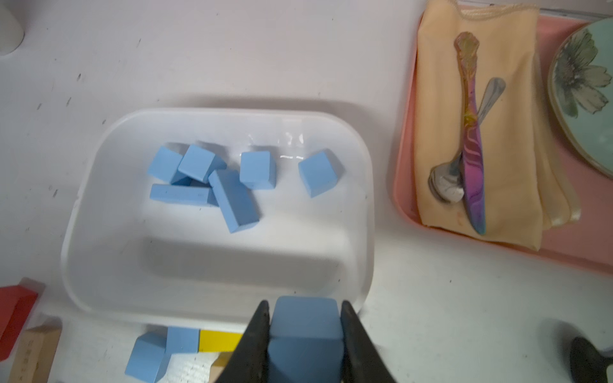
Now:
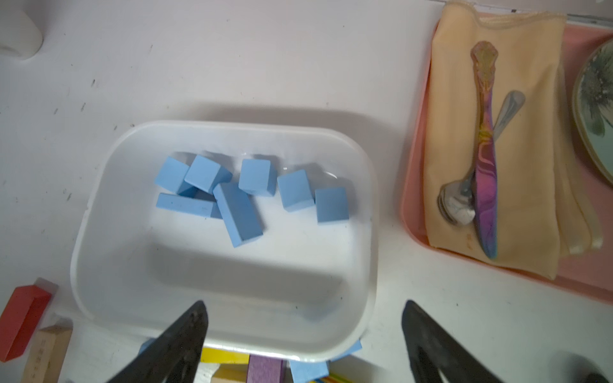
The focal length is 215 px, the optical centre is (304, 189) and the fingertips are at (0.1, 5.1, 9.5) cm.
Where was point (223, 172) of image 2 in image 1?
[218, 160]
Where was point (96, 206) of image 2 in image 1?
[86, 196]
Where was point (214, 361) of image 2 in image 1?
[213, 350]
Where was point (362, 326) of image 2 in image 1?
[361, 305]
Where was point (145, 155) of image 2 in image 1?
[137, 145]
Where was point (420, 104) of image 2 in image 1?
[409, 91]
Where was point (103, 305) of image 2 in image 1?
[95, 295]
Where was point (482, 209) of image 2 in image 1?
[470, 187]
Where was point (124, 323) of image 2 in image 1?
[117, 310]
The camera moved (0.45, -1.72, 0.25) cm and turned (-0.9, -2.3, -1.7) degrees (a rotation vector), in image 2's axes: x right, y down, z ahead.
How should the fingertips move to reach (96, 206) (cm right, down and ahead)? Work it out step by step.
Match in image 1: (86, 196)
Lens distortion: small
With the camera's turn undone = (86, 196) rotated by (0.9, 2.3, 1.7) degrees = (103, 186)
Shift in y = 186 - 206 = -20 px
Pixels from centre = 186 - 189 = -3 px
Depth = (focal length × move down - pixels from centre × move ahead) / shift = (215 × (-1.72) - (-3) × 0.25) / (-20) = (-369.8 - (-0.75)) / (-20) = -369.05 / (-20) = 18.5 cm
Right of the camera = (x - centre x) × depth / focal length = (96 - 304) × 18.5 / 215 = -17.9 cm
Down from the camera = (y - centre y) × depth / focal length = (206 - 189) × 18.5 / 215 = 1.5 cm
Offset = (right, down, depth) - fingertips = (-17.9, 1.5, 18.5) - (0.1, 5.1, 9.5) = (-18.0, -3.6, 9.0) cm
Is that point where the fingertips would close? no
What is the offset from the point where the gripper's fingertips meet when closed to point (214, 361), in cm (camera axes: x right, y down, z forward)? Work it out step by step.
Match in image 1: (213, 350)
Lens distortion: small
With the camera's turn undone = (213, 350) rotated by (0.9, 2.3, 1.7) degrees = (219, 340)
Shift in y = 340 - 361 = -21 px
Pixels from centre = 340 - 189 = 151 px
Depth = (focal length × move down - pixels from centre × move ahead) / shift = (215 × (-1.72) - 151 × 0.25) / (-21) = (-369.8 - 37.75) / (-21) = -407.55 / (-21) = 19.4 cm
Right of the camera ≈ -8.1 cm
Down from the camera ≈ 14.5 cm
Offset = (right, down, depth) - fingertips = (-8.1, 14.5, 19.4) - (0.1, 5.1, 9.5) = (-8.2, 9.4, 9.9) cm
Is that point where the fingertips would close? no
